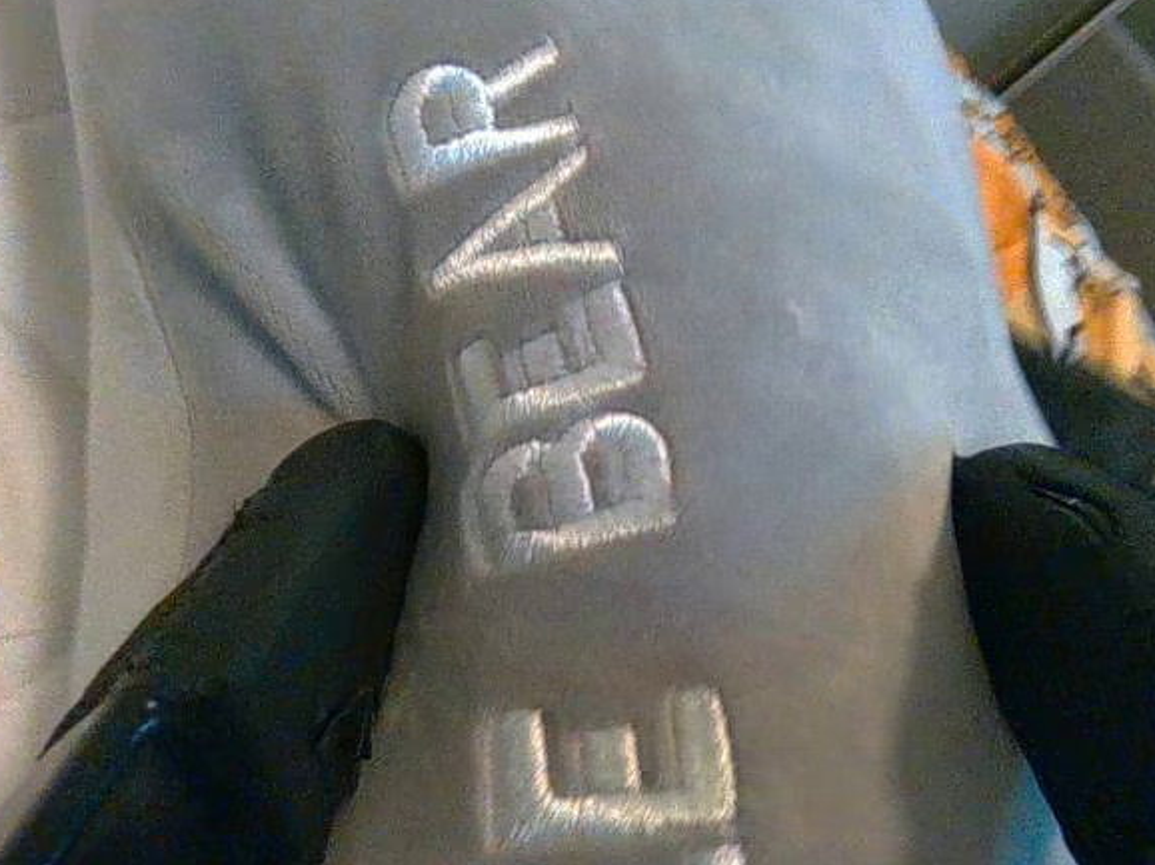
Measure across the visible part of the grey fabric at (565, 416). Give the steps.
Actual size ~ 13.4 cm
Endpoints: (89, 419), (1034, 414)
Size in pixels = sqrt((1034 - 89)**2 + (419 - 414)**2) = 945 px
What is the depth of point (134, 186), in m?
0.113
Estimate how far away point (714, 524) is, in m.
0.081
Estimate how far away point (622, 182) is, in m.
0.093
